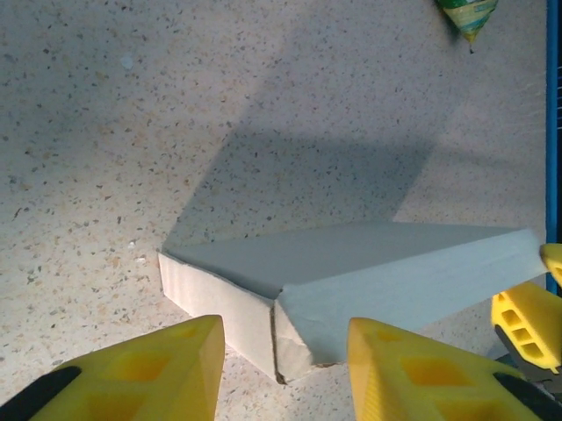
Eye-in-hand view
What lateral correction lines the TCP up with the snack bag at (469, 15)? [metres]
right 0.195 m
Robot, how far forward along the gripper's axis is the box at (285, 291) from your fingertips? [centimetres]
1.9 cm
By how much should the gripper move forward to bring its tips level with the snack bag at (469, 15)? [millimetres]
357 mm
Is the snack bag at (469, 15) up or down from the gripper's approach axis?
up
